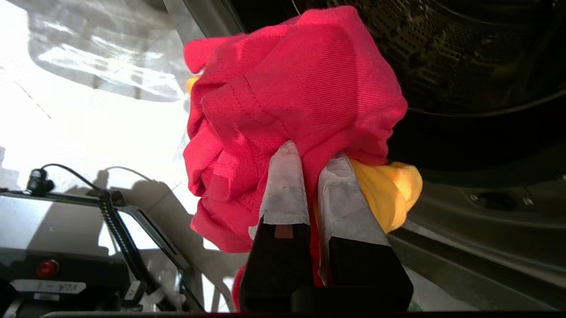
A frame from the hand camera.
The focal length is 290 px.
measured depth of the point at x=53, y=117 (cm): 73.6
distance between the point at x=160, y=157 and the point at x=131, y=68 (cm): 25.9
the point at x=185, y=250 distance from lens (cm): 78.4
